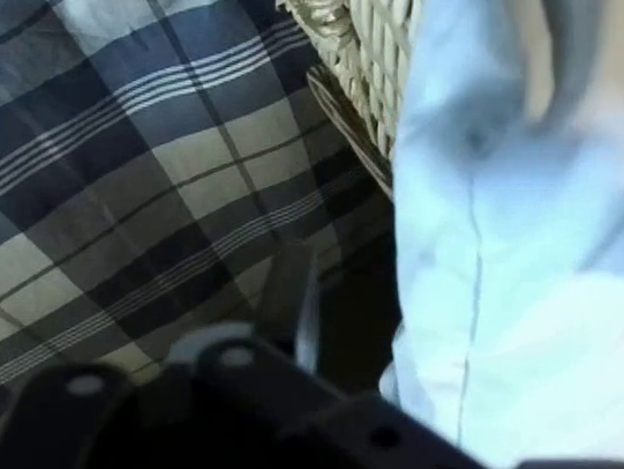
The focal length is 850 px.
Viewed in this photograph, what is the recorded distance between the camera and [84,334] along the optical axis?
1179 mm

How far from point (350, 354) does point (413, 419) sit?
4.414 feet

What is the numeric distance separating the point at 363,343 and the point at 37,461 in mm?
1353

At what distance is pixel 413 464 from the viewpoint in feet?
0.289

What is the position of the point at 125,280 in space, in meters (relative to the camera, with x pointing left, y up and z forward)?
(0.239, -0.058, 1.124)

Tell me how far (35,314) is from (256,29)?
1.539ft

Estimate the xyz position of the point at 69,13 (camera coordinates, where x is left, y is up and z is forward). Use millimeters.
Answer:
(213, 196, 757)

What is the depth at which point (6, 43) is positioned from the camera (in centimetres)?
74.9

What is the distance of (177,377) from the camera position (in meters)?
0.120

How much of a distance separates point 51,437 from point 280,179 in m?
1.018

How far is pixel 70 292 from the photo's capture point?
3.567 feet

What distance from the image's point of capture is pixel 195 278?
3.957 ft

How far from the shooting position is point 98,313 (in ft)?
3.796

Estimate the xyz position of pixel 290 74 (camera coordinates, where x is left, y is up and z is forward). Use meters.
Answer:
(0.024, 0.183, 0.964)

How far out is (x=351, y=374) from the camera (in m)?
1.412

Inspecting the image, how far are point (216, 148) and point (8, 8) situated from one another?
1.073ft

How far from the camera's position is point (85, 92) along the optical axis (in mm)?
840
